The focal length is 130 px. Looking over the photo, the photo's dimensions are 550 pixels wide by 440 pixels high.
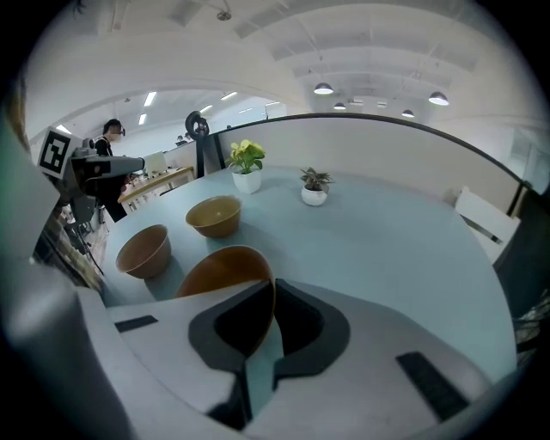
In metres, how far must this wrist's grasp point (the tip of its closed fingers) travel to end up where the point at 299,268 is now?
0.082

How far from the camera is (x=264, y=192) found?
0.392m

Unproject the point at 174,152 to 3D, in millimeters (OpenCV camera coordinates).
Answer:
(-1241, -778, 1258)

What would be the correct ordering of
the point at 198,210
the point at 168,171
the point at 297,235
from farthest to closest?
the point at 168,171 → the point at 198,210 → the point at 297,235

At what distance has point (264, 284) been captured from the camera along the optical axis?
0.095 m

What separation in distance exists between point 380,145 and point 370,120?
100mm

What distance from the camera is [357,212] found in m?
0.272

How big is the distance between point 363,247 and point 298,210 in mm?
155

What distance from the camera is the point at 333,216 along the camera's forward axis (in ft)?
0.886

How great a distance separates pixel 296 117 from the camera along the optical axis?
0.503 m

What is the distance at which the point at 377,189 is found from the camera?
14.37 inches

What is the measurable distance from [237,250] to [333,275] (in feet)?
0.429

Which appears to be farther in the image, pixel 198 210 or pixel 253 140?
pixel 253 140

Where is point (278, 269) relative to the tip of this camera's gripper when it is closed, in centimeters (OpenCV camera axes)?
(1.2, 2.4, 6.9)

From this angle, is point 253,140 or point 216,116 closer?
point 253,140

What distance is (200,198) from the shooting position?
40.4 cm

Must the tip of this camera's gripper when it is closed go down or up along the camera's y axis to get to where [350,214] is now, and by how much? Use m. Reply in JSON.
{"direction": "up", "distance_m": 0.056}

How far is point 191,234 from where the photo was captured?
25.0 centimetres

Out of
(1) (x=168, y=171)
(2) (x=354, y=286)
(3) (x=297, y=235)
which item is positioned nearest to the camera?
(2) (x=354, y=286)

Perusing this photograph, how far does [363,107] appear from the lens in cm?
324.3

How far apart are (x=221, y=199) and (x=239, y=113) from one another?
5390 millimetres

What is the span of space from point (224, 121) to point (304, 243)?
18.368 feet

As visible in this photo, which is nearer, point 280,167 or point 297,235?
point 297,235

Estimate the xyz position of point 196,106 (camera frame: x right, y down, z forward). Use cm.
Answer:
(-278.7, -385.7, 328.4)

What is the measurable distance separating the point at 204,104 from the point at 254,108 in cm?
184.3

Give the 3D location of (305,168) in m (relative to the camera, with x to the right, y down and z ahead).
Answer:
(0.146, -0.233, 0.600)

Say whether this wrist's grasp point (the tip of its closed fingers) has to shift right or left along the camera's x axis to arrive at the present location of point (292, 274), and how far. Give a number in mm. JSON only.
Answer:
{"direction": "right", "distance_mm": 30}
